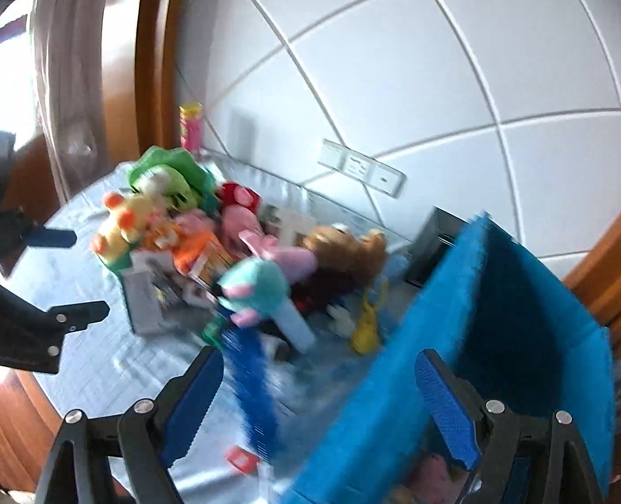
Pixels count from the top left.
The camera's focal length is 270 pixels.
> Of pixel (482, 358) and pixel (251, 337), which has the smaller depth?
pixel (251, 337)
> Next, the distance between pixel (318, 238) and pixel (239, 303). Measure in mm.
180 mm
> Compare the depth of pixel (239, 303) and pixel (318, 238). Which is farther?
pixel (318, 238)
> When you look at this photo, can you tell me which of the two, pixel (358, 289) or pixel (296, 331), is positioned farther away from the camera that took it?
pixel (358, 289)
> I want to know how far pixel (194, 257) is from the camera. Measure in mm.
434 mm
> Roughly how far is pixel (358, 289) from pixel (296, 331) in the actual scene? Measure in mm.
176 mm
